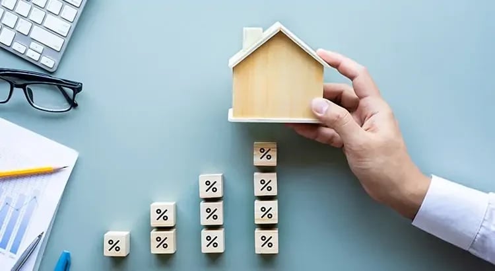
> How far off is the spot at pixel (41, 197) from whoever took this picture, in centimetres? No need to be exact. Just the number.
92
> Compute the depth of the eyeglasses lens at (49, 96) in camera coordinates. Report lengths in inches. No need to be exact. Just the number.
36
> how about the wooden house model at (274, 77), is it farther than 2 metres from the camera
Nope.
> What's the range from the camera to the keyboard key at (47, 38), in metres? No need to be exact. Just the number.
0.92
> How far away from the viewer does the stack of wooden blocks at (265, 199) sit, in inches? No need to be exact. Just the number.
36
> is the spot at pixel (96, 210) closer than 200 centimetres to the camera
Yep.
